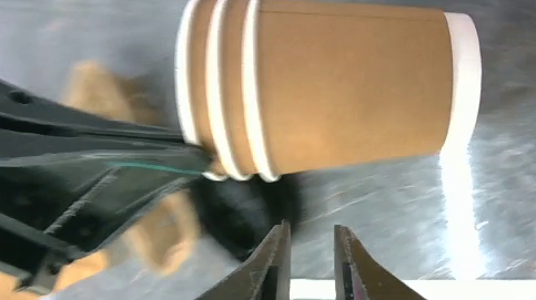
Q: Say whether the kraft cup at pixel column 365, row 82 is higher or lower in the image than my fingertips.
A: In the image, the kraft cup at pixel column 365, row 82 appears higher than the fingertips.
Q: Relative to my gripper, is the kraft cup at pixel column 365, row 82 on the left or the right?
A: It's right for the kraft cup at pixel column 365, row 82.
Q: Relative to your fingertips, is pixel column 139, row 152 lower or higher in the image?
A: In the image, pixel column 139, row 152 appears higher than the fingertips.
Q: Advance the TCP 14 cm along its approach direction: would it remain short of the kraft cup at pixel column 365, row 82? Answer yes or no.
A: No
